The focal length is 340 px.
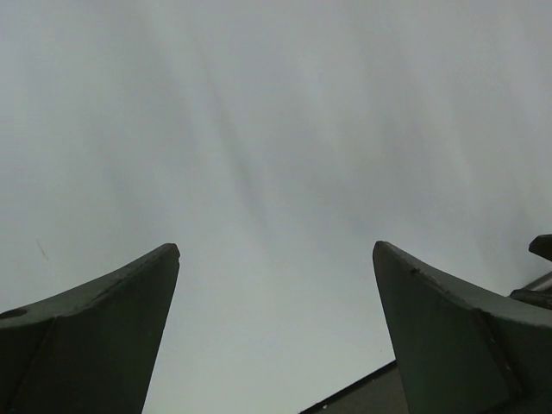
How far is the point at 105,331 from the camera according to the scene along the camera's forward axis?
87 millimetres

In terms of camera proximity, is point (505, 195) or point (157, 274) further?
point (505, 195)

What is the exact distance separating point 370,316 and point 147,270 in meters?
0.388

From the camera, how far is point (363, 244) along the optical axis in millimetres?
437

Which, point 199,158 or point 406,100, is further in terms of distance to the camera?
point 406,100

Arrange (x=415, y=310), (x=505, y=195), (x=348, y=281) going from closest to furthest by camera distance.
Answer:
(x=415, y=310), (x=348, y=281), (x=505, y=195)

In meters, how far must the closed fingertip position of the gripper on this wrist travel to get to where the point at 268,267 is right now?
0.266

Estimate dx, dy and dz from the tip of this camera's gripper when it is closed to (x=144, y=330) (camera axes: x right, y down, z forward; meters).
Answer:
(-0.043, 0.023, -0.038)

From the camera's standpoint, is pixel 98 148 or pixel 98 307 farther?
pixel 98 148

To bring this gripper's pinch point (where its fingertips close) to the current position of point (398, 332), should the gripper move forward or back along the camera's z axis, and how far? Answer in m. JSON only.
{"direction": "back", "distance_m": 0.029}

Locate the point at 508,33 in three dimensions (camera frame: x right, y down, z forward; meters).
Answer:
(0.327, -0.251, 0.475)

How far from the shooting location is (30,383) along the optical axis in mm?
63

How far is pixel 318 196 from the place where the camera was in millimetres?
421

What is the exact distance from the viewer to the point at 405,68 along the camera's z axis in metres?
0.441

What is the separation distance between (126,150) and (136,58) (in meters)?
0.102

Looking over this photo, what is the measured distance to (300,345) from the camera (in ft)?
1.389

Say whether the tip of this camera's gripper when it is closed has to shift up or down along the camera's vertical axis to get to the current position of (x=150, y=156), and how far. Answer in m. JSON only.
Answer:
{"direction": "up", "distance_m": 0.077}

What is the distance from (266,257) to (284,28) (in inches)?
10.93

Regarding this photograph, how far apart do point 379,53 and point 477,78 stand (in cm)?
15.4

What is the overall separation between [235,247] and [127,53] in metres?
0.246

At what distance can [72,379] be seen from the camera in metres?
0.073

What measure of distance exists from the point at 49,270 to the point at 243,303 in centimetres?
21.4

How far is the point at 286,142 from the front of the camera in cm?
40.9

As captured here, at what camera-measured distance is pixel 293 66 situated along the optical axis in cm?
40.8

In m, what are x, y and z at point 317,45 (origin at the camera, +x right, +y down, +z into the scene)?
(0.048, -0.203, 0.413)

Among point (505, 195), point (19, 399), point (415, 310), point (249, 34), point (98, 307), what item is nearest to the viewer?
point (19, 399)

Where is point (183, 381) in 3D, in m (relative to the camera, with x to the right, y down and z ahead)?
(-0.112, 0.201, 0.392)
